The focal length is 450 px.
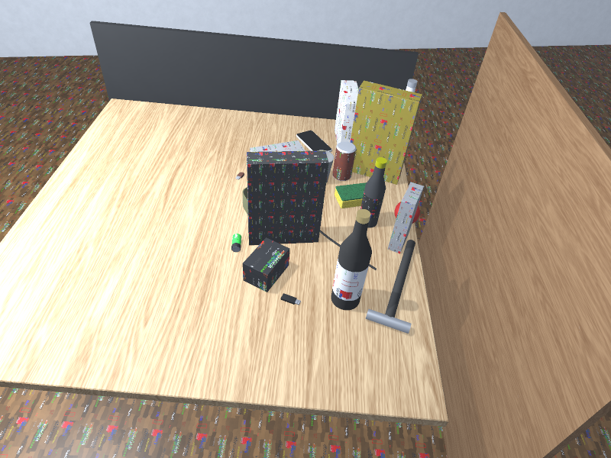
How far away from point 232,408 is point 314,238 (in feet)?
2.730

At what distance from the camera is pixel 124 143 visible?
1615 millimetres

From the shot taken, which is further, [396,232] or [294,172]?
[396,232]

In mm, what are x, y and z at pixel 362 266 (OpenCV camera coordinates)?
(132, 86, 1043)

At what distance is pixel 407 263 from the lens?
1258 millimetres

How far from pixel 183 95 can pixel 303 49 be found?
1.712 feet

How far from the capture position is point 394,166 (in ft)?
4.963

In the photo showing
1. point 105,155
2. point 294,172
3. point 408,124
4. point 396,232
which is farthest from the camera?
point 105,155

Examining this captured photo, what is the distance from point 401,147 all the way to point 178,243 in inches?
29.84

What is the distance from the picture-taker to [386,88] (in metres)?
1.392

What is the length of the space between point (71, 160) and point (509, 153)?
141.9 centimetres

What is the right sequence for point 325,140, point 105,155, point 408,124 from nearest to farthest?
point 408,124 → point 105,155 → point 325,140

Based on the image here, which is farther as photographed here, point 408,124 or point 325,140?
point 325,140

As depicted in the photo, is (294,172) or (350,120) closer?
(294,172)

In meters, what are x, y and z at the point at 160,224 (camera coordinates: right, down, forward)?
(-0.429, -0.015, 1.335)

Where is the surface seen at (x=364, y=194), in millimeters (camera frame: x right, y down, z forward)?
(174, -102, 1325)

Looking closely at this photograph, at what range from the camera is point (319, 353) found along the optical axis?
1062mm

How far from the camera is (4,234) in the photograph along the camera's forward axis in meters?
2.275

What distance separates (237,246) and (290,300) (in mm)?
227

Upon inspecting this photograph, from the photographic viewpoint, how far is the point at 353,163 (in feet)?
4.978

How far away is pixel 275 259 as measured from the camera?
3.848 feet

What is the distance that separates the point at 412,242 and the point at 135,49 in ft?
4.080

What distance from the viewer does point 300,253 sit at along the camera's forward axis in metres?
1.291
